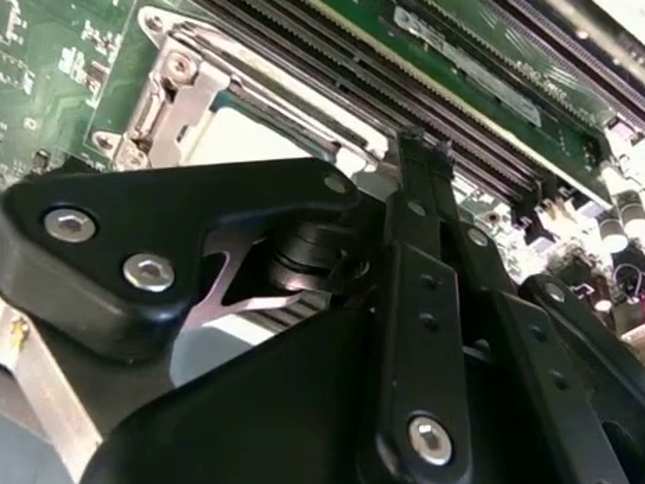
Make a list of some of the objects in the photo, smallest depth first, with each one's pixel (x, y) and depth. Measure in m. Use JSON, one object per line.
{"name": "cylindrical capacitor", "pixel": [612, 232], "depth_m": 0.183}
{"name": "cylindrical capacitor", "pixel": [601, 297], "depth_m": 0.200}

